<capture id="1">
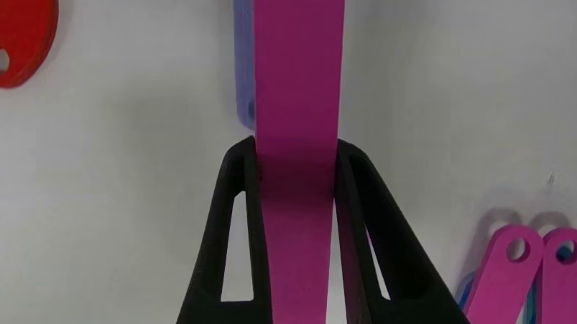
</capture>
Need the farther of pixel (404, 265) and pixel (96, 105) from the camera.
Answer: pixel (96, 105)
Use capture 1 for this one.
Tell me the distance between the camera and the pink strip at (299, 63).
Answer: about 113 millimeters
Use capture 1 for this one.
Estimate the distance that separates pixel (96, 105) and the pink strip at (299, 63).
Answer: about 87 millimeters
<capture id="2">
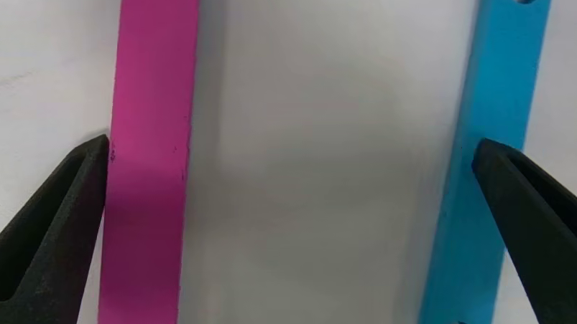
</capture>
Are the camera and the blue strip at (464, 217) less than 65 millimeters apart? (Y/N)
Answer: N
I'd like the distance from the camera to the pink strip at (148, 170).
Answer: about 116 millimeters
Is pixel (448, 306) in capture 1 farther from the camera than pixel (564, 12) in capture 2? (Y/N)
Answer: N
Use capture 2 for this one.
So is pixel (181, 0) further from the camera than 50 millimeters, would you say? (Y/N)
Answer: Y
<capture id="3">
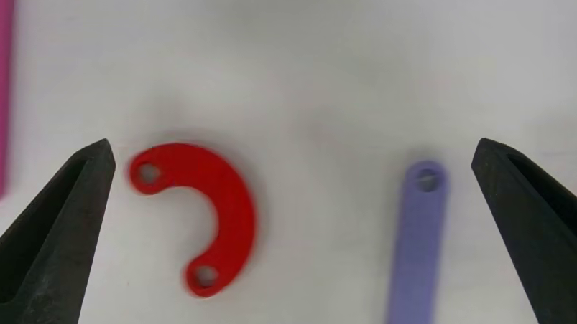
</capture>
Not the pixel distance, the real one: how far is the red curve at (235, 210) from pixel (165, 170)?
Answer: about 35 millimeters
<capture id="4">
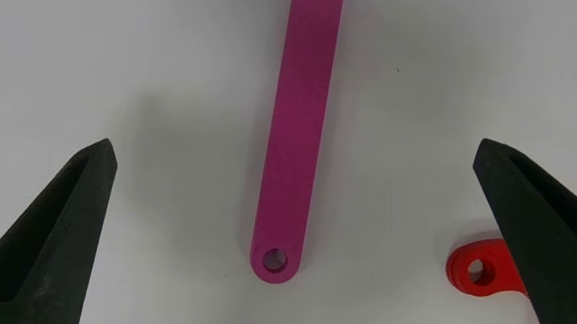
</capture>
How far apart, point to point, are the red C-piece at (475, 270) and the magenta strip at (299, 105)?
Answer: about 90 millimeters
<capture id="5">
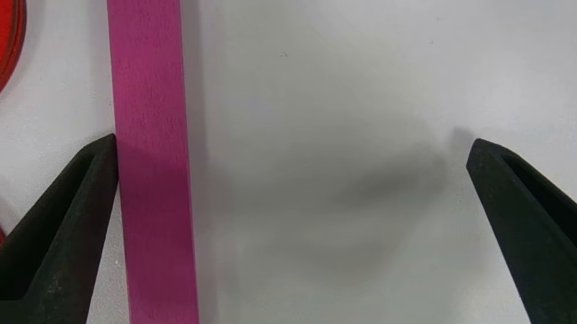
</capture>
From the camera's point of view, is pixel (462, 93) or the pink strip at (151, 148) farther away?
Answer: pixel (462, 93)
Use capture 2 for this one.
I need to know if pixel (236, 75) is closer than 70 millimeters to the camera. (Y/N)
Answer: N
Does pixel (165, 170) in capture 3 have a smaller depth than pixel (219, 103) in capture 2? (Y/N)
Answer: N
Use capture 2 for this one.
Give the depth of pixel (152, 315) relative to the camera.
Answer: about 113 millimeters
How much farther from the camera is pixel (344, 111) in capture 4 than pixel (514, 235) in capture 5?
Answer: 72 millimeters
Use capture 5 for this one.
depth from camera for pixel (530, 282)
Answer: about 96 millimeters
